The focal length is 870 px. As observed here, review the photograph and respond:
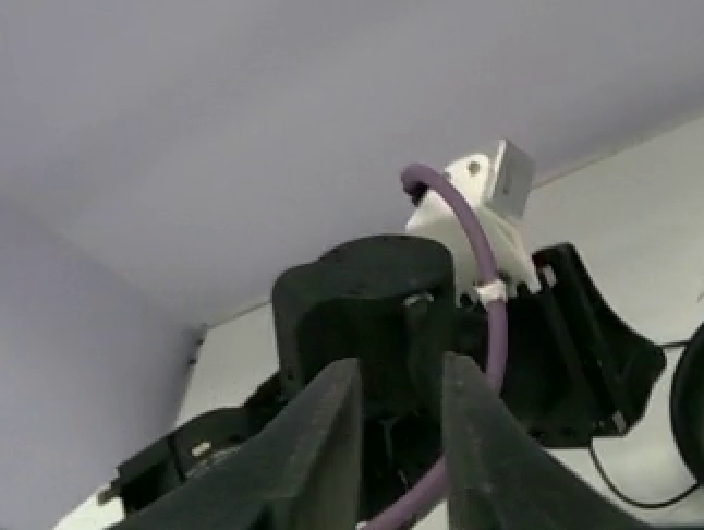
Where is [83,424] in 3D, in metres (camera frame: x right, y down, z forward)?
(-0.306, 0.183, 1.019)

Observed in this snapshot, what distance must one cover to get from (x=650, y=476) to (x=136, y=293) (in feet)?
2.465

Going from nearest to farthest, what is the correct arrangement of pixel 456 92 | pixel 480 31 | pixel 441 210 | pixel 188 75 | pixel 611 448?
pixel 441 210
pixel 611 448
pixel 480 31
pixel 456 92
pixel 188 75

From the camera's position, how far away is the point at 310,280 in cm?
32.5

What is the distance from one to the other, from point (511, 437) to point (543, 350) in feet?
0.967

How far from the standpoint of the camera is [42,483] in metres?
0.961

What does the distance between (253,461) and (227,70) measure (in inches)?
29.59

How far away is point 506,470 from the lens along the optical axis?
0.305 feet

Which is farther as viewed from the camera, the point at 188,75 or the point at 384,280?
the point at 188,75

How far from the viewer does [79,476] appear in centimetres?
99.4

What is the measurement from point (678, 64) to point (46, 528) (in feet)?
2.594

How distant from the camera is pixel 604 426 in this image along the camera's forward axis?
1.305 feet

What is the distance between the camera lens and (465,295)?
34.7 centimetres

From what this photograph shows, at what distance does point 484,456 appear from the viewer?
98 mm

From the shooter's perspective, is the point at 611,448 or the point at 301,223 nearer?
the point at 611,448

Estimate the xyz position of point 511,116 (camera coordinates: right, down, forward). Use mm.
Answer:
(147, -136, 783)

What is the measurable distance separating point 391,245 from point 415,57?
1.471 feet

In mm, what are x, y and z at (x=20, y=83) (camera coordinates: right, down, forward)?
(-328, -180, 889)

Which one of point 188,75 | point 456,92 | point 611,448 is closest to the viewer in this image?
point 611,448

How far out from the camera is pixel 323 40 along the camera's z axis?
0.764 meters

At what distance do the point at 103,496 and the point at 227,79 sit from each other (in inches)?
21.13

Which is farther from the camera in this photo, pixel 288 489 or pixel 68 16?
pixel 68 16

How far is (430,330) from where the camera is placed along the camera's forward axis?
12.37 inches
